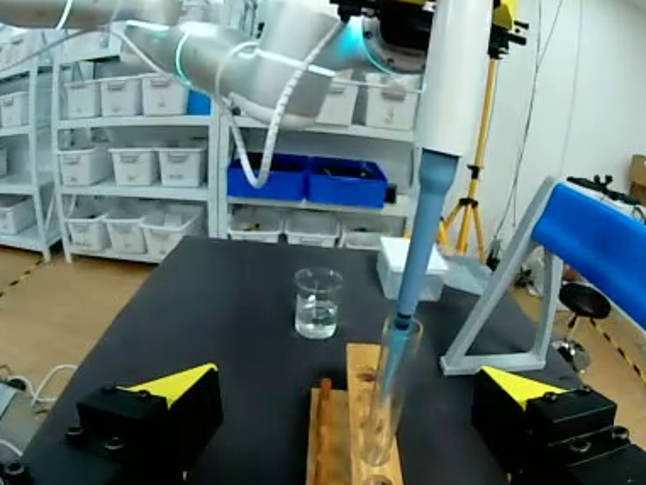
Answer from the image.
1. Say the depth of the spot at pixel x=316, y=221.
2.22 m
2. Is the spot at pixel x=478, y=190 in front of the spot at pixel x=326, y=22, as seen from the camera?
No
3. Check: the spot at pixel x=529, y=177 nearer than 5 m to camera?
Yes
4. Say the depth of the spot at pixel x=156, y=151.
1.90 m
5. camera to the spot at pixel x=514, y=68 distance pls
2.07 m
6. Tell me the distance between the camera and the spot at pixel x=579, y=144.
2.27 m
